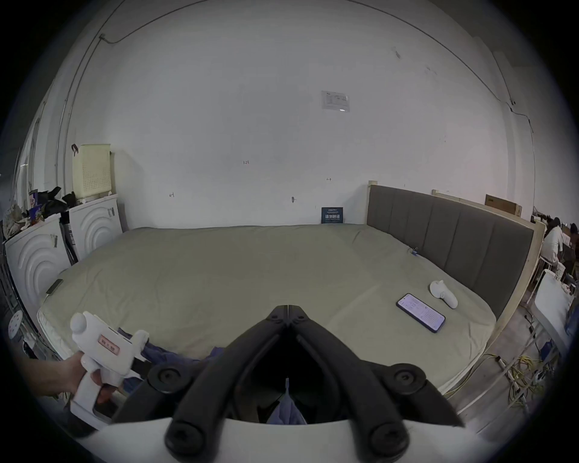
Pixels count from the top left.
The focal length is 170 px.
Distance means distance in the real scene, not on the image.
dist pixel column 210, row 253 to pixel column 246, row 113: 39.5 inches
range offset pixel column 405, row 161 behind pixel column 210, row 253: 17.2 inches
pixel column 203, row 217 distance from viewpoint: 48.5 inches
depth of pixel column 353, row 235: 38.4 inches
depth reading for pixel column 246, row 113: 40.5 inches
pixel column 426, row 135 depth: 44.2 inches
